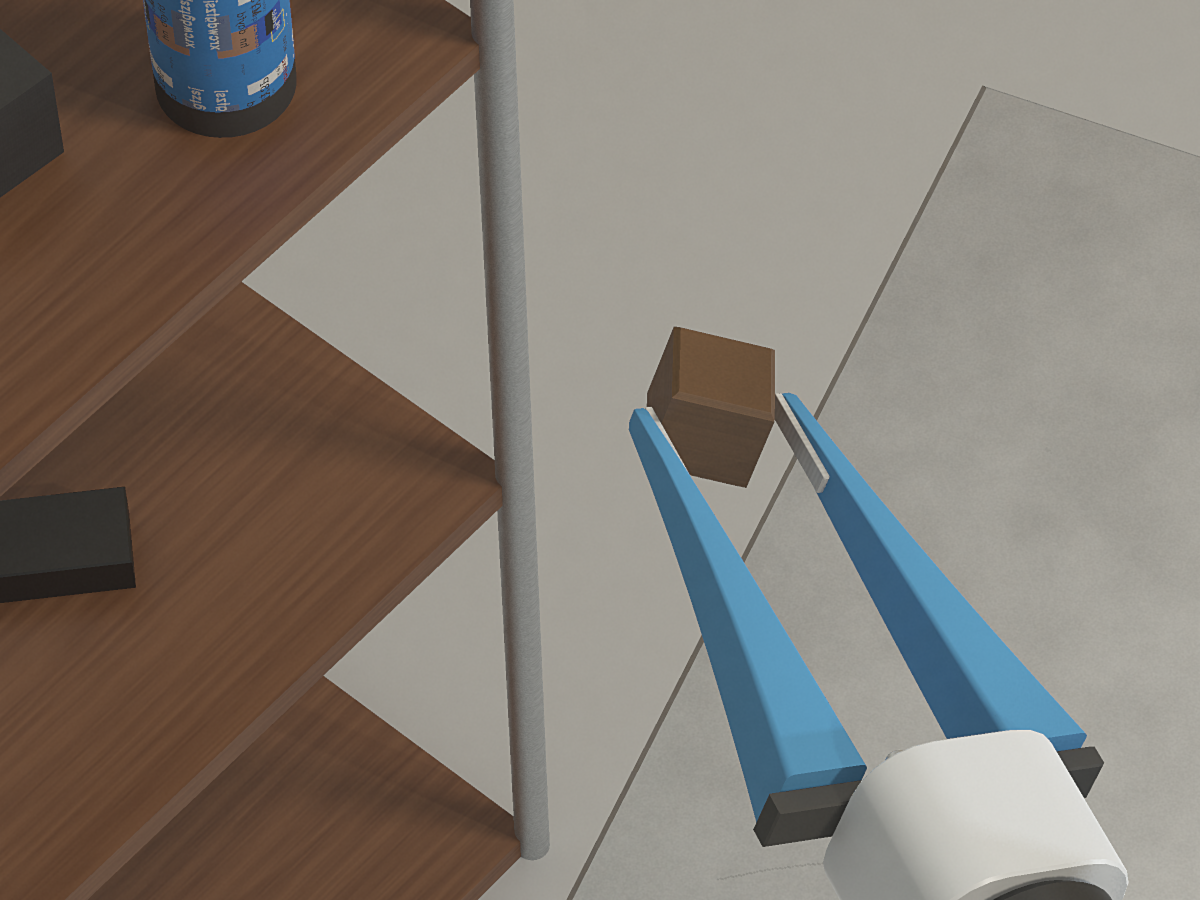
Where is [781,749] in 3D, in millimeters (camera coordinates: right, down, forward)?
(40, 66, 1134)

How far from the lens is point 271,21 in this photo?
1.866m

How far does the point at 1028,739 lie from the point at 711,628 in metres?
0.081

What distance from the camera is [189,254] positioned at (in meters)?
1.873

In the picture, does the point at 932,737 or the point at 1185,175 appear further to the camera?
the point at 1185,175

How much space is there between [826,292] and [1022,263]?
1.142 m

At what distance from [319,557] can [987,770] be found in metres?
1.038

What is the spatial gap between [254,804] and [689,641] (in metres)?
0.227

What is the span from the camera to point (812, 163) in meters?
2.647

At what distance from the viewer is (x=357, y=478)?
7.111ft

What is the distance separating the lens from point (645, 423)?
1.207 meters

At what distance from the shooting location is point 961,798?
1.118 m

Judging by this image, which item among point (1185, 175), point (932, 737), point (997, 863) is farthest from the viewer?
point (1185, 175)

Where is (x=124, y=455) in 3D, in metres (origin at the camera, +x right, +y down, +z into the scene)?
(-0.201, 0.002, 2.176)

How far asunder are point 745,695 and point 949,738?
0.179ft

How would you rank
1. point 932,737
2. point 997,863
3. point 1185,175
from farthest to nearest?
point 1185,175 > point 932,737 > point 997,863

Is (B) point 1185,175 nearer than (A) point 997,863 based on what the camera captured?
No

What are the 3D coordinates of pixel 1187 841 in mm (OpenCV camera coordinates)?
(153, 102, 1348)

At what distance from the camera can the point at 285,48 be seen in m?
1.888

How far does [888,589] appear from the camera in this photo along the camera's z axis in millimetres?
1195

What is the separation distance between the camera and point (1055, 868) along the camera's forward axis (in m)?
1.112

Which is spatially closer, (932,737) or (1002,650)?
(1002,650)

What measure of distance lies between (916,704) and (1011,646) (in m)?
0.032
